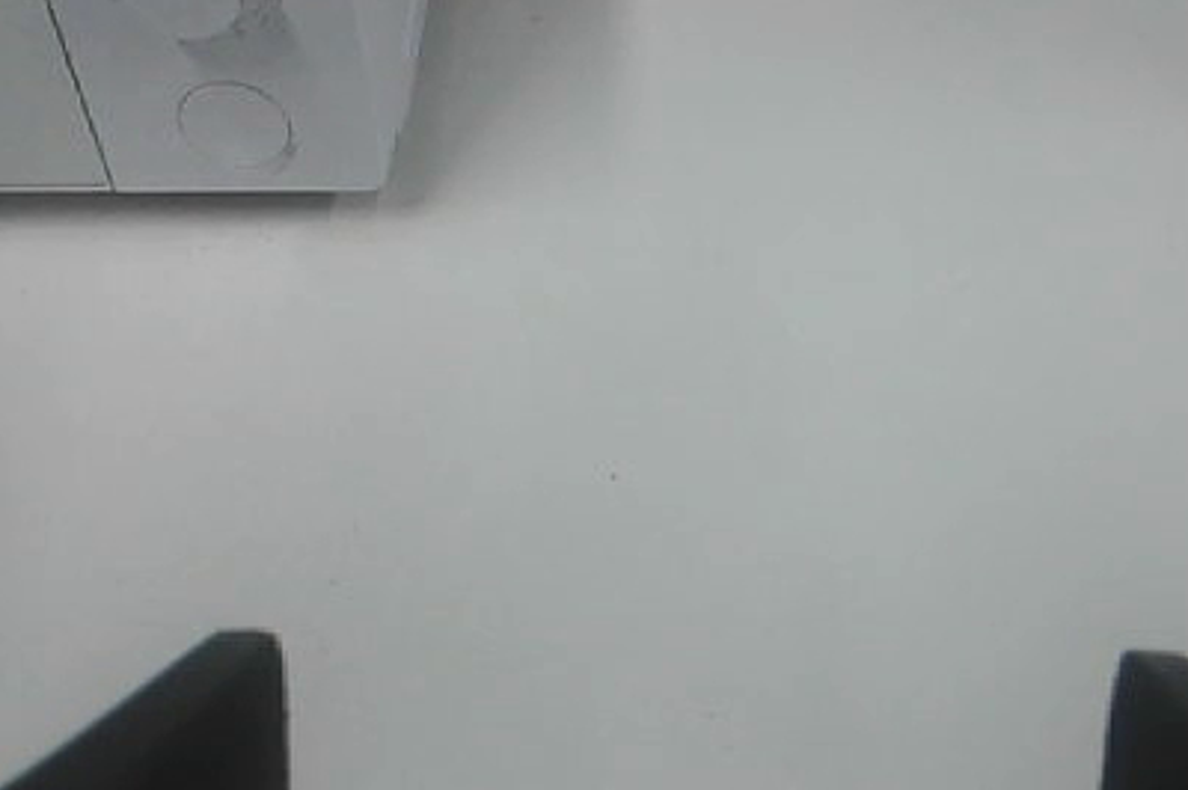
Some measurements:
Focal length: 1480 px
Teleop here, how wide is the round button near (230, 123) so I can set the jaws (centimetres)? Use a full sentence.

The round button near (230, 123) has a width of 3.5 cm.

